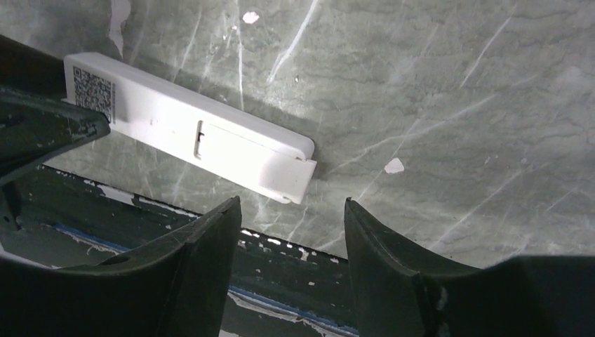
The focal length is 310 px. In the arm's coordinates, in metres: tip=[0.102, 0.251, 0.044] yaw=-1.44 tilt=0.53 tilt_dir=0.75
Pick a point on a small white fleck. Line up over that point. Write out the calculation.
Small white fleck: at (250, 17)
Spot straight below the gripper: (301, 191)
Gap right in the image ~ -0.032 m
Gap up in the image ~ 0.084 m
Image right, in the arm's axes = (cos(yaw), sin(yaw)) = (cos(-1.44), sin(-1.44)) = (0.130, -0.991)
Image up, in the arm's axes = (-sin(yaw), cos(yaw)) = (0.991, 0.130)
Move = gap right * image right + gap up * image up = -0.032 * (0.130, -0.991) + 0.084 * (0.991, 0.130) = (0.079, 0.043) m
New position = tip + move = (0.102, 0.251) + (0.079, 0.043) = (0.181, 0.294) m
Length of the move = sqrt(0.079**2 + 0.043**2) = 0.090 m
Lined up before the move (within 0.02 m)? 0.090 >= 0.02, so no
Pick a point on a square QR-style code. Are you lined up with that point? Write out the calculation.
Square QR-style code: at (93, 88)
Spot straight below the gripper: (301, 191)
Gap right in the image ~ -0.122 m
Gap up in the image ~ 0.049 m
Image right, in the arm's axes = (cos(yaw), sin(yaw)) = (cos(-1.44), sin(-1.44)) = (0.130, -0.991)
Image up, in the arm's axes = (-sin(yaw), cos(yaw)) = (0.991, 0.130)
Move = gap right * image right + gap up * image up = -0.122 * (0.130, -0.991) + 0.049 * (0.991, 0.130) = (0.033, 0.127) m
New position = tip + move = (0.102, 0.251) + (0.033, 0.127) = (0.135, 0.378) m
Length of the move = sqrt(0.033**2 + 0.127**2) = 0.131 m
Lined up (within 0.02 m)? 0.131 >= 0.02, so no
